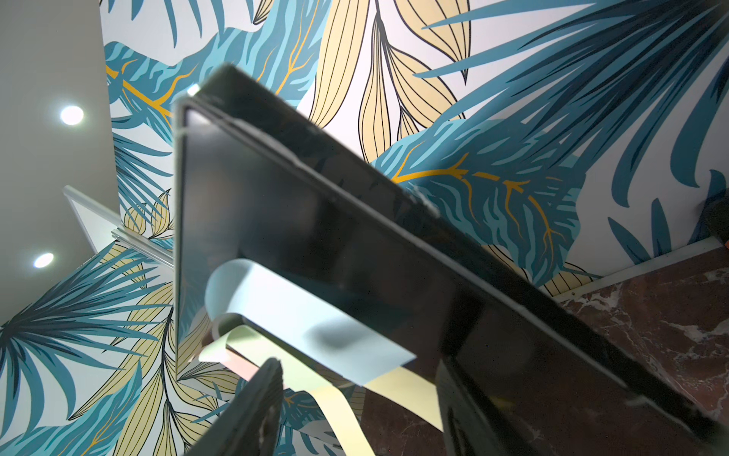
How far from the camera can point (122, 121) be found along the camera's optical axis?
21.65 inches

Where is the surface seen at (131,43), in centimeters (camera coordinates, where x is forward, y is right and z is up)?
(44.1, -39.4, 29.1)

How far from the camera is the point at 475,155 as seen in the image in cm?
40.2

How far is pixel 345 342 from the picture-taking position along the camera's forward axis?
99mm

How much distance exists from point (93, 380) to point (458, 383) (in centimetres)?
90.6

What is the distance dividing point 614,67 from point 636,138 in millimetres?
99

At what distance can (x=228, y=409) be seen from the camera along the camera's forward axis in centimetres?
7.0

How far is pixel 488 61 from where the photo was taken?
1.068 ft

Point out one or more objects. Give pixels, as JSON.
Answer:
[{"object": "grey ceiling", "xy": [38, 60]}]

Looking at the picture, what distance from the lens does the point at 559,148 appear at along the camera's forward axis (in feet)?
1.19

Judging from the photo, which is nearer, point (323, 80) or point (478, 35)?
point (478, 35)

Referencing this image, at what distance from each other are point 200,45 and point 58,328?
0.73 m

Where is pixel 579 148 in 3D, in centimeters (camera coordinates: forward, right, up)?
(35.8, 31.1, 9.9)

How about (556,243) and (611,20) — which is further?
(556,243)

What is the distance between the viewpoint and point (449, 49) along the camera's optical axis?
1.080 feet

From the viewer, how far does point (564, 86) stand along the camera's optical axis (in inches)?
12.62

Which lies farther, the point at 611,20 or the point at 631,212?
the point at 631,212

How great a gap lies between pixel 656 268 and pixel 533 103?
331mm
